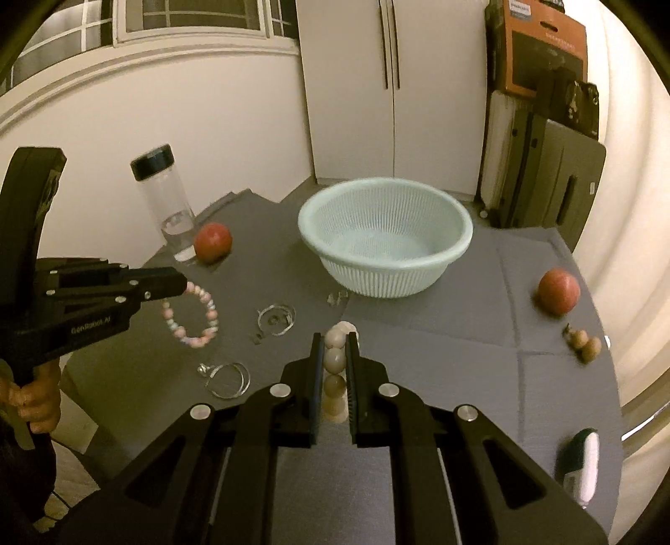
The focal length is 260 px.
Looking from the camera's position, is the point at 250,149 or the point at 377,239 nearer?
the point at 377,239

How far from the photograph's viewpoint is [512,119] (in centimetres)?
74.3

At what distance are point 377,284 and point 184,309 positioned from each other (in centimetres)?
24.7

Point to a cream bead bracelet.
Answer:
(335, 359)

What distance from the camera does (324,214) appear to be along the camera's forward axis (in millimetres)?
331

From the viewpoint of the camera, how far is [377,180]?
359mm

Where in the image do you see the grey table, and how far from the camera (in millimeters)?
[461, 336], 238 millimeters

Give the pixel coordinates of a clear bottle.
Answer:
[166, 201]

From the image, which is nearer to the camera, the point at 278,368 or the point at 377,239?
the point at 278,368

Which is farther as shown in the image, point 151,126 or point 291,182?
point 291,182

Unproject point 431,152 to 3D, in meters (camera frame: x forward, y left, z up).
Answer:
(1.202, -0.537, 0.678)

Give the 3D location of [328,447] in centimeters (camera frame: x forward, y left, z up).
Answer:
(17.3, 0.4, -13.4)

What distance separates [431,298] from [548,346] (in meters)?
0.157

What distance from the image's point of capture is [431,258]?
0.218m

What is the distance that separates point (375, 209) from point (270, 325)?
0.226m

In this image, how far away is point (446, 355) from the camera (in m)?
0.224

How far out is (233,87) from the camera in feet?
2.481

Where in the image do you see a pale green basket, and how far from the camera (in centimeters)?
[310, 234], 26.3 centimeters

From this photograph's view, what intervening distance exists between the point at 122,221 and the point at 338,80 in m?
1.230

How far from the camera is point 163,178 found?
0.283 m

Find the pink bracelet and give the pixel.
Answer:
[210, 313]

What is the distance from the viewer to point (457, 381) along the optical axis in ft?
0.662
